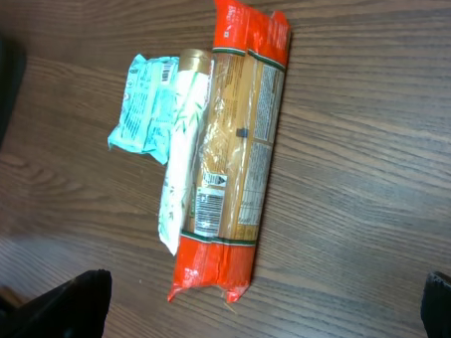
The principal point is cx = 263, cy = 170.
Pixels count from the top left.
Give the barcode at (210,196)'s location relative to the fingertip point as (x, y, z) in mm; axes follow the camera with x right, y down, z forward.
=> (-50, -11, 208)
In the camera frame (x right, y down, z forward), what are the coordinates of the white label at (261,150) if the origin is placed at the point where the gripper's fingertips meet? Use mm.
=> (-2, -55, 229)
